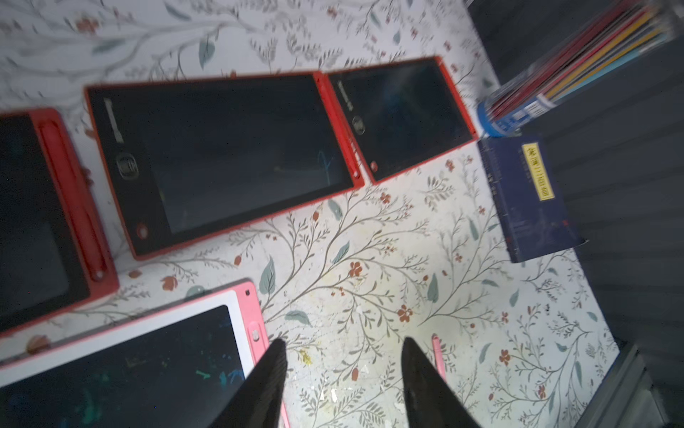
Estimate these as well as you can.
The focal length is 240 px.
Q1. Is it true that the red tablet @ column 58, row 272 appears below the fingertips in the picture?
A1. no

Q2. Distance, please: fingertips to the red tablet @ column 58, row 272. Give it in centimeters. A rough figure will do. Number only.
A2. 21

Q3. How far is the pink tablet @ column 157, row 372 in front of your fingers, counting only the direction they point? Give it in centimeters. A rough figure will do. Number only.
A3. 4

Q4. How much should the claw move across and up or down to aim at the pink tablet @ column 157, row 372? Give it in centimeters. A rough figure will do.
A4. left by 13; down by 9

